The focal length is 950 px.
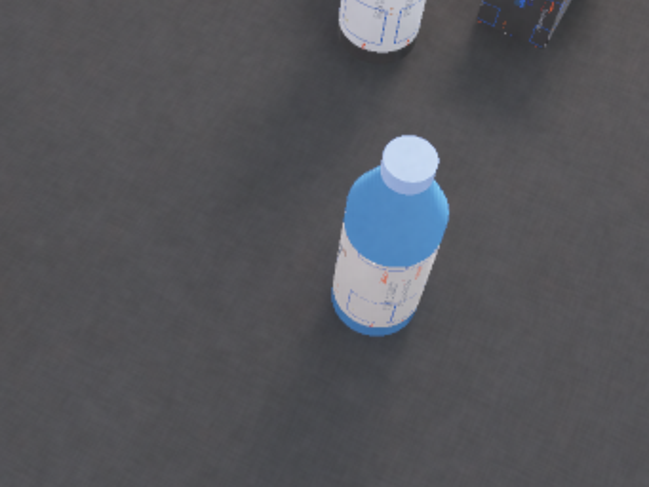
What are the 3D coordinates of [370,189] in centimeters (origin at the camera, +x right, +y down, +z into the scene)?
(2.6, -3.1, 53.9)

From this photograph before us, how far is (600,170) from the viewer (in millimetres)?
732

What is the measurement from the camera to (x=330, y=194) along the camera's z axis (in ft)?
2.316

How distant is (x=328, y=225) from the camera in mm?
694

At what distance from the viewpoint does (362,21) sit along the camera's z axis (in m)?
0.730

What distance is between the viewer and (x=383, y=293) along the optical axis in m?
0.595

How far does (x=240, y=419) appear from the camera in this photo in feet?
2.036

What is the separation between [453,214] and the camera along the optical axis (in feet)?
2.313

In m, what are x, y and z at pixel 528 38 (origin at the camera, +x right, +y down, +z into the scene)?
(0.166, -0.167, 0.782)

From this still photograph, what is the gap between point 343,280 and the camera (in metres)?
0.613

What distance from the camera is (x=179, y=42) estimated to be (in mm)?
765
